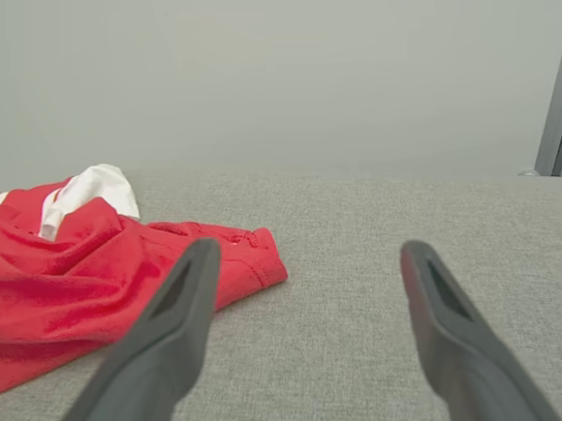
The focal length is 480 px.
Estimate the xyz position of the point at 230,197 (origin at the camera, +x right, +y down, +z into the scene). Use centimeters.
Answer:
(-4.2, -1.0, 40.4)

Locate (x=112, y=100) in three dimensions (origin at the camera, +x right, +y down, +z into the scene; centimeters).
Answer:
(-26.2, -17.2, 77.4)

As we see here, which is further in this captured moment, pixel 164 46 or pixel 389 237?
pixel 164 46

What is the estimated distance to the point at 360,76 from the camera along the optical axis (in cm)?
67.7

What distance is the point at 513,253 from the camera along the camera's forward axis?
29.8 cm

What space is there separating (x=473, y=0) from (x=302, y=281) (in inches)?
19.81

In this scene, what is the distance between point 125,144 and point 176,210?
1.536 ft

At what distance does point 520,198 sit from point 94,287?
319 millimetres

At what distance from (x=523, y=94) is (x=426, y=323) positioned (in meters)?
0.672

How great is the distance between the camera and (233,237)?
324 millimetres

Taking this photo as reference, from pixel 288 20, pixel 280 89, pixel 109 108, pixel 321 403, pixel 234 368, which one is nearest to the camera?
pixel 321 403

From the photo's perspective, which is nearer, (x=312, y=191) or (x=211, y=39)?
(x=312, y=191)

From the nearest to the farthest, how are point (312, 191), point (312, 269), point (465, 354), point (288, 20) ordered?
point (465, 354) → point (312, 269) → point (312, 191) → point (288, 20)

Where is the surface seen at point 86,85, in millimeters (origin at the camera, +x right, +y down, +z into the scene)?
(-301, -194, 770)

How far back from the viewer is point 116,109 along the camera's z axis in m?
0.780

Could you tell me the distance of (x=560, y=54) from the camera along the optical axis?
611 mm

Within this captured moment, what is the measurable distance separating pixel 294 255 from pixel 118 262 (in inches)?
4.22

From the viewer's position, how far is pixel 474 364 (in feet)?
0.226

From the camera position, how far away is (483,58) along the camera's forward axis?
0.632m

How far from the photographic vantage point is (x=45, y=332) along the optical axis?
0.232 meters

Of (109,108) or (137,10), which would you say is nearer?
(137,10)

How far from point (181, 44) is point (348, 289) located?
548mm

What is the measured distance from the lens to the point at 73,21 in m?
0.721
